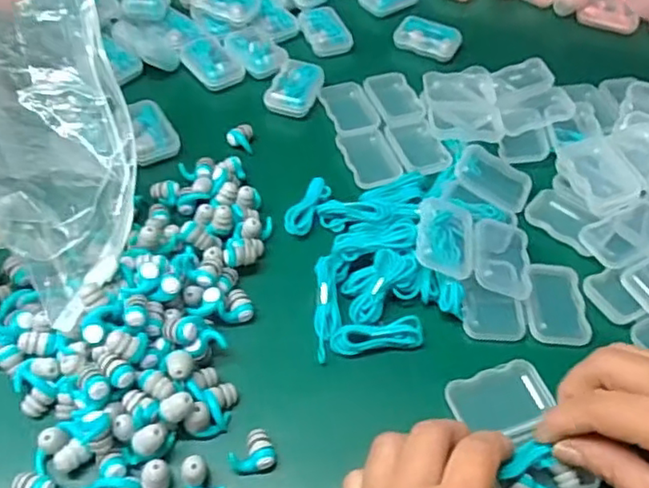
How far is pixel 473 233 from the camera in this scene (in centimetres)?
39.6

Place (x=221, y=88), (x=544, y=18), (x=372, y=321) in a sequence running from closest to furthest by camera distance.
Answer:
(x=372, y=321) → (x=221, y=88) → (x=544, y=18)

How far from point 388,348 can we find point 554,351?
0.10 meters

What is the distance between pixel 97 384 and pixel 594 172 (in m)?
0.37

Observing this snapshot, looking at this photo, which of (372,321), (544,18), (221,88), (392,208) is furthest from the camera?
(544,18)

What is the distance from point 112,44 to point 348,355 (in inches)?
12.74

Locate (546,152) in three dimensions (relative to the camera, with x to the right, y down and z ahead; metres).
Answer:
(0.166, -0.068, 0.463)

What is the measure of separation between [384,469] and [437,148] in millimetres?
257

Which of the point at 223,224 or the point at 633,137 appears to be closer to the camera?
the point at 223,224

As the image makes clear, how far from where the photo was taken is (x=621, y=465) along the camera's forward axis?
0.948ft

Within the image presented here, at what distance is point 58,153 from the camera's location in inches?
13.86

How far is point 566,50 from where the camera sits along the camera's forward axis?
598mm

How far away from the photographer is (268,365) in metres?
0.36

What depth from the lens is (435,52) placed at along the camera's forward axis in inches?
21.37

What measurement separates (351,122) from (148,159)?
0.510 feet

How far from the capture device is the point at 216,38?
0.53 metres

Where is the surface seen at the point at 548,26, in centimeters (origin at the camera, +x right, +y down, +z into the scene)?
(22.0, -21.4, 61.1)

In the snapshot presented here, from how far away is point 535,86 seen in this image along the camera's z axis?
50.4 centimetres

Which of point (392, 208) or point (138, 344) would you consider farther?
point (392, 208)

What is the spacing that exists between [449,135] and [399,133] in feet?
0.12

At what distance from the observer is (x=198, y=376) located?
1.099 feet

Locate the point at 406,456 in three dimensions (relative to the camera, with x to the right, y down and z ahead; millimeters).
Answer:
(38, 98, 287)

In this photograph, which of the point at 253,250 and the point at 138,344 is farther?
the point at 253,250
